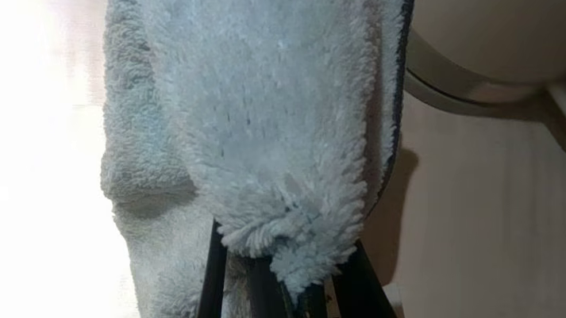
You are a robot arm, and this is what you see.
What's the length of the vector from the surface at [55, 304] to the surface at [28, 59], in metres? 0.175
Depth to the surface at [17, 90], please. Measure in metres. 0.346
What distance separates the surface at [516, 3] from the camera, in metres? 0.284
